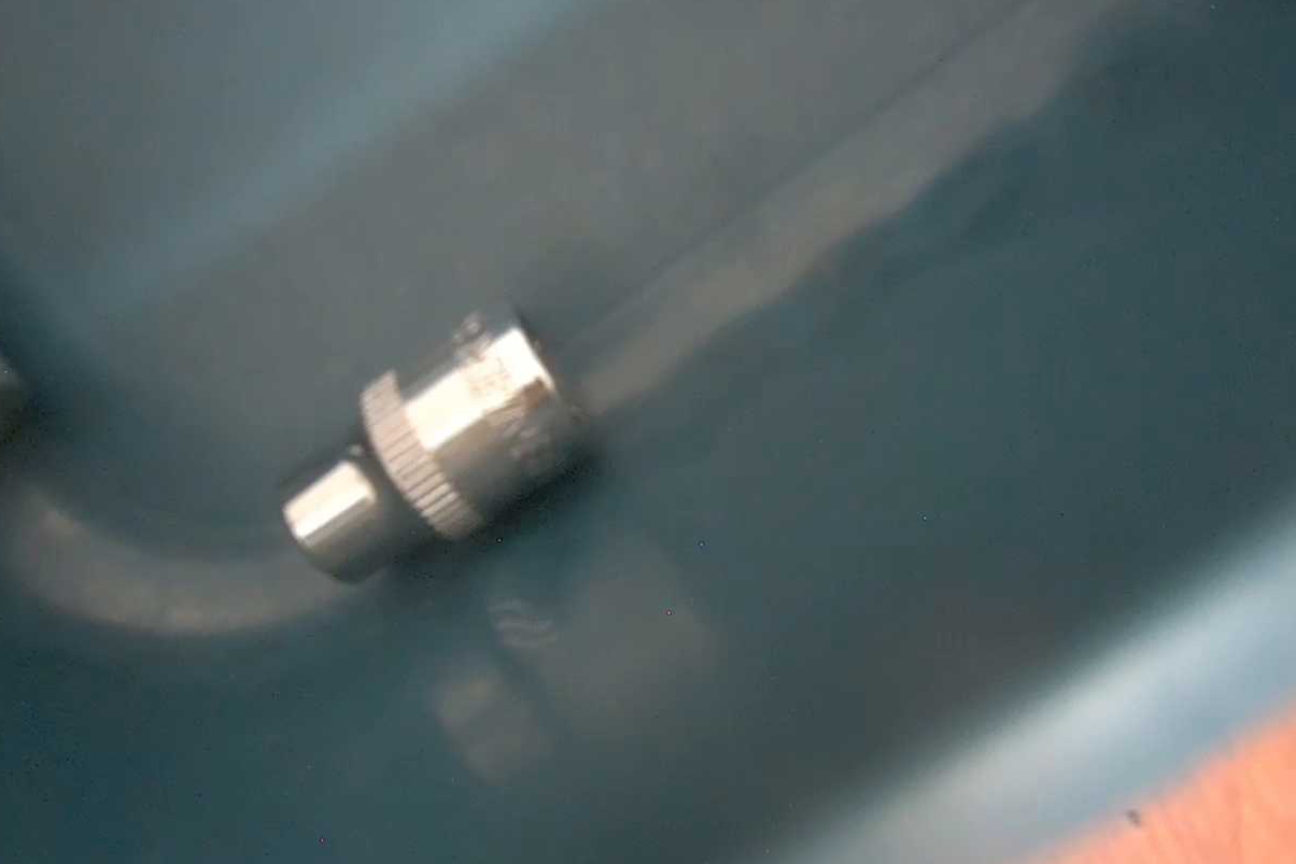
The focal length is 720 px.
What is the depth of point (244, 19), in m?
0.07
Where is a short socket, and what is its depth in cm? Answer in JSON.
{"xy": [476, 424], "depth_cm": 6.7}
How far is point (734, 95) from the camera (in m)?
0.07
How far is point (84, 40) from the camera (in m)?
0.07
